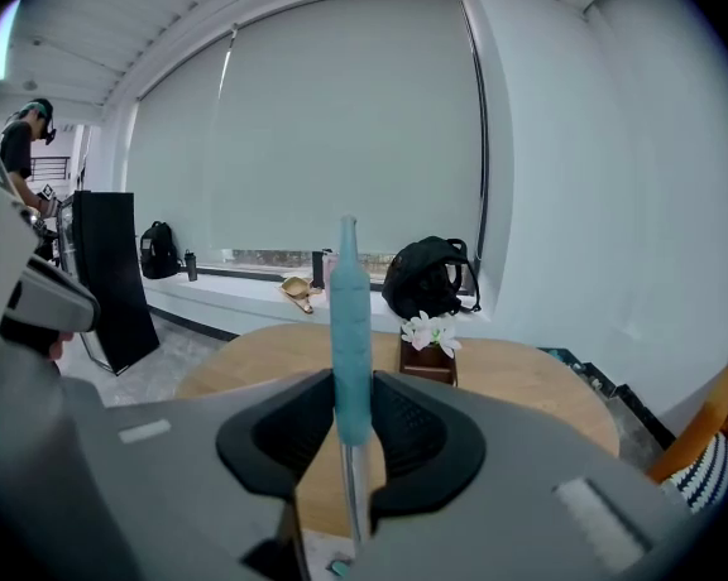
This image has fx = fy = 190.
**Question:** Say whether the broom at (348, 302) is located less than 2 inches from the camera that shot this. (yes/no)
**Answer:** no

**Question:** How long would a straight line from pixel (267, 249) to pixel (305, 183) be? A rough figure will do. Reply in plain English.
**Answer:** Straight-line distance, pixel (267, 249) to pixel (305, 183): 18 inches.

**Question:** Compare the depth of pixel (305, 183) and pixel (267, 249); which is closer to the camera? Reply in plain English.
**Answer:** Measured from the camera, the closer of pixel (305, 183) and pixel (267, 249) is pixel (305, 183).

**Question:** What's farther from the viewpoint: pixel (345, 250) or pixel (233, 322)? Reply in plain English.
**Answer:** Given pixel (345, 250) and pixel (233, 322), the farther one from the lens is pixel (233, 322).

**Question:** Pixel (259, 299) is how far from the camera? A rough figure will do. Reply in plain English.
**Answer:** Pixel (259, 299) sits 38 inches from the camera.

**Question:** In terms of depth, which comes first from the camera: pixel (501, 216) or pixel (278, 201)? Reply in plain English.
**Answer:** Between pixel (501, 216) and pixel (278, 201), the one closer to the camera is pixel (501, 216).

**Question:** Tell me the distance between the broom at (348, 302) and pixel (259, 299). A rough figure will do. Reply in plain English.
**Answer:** As the crow flies, the broom at (348, 302) to pixel (259, 299) is 40 inches.

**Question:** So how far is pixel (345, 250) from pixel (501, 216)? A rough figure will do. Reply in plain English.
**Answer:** Straight-line distance, pixel (345, 250) to pixel (501, 216): 38 inches.

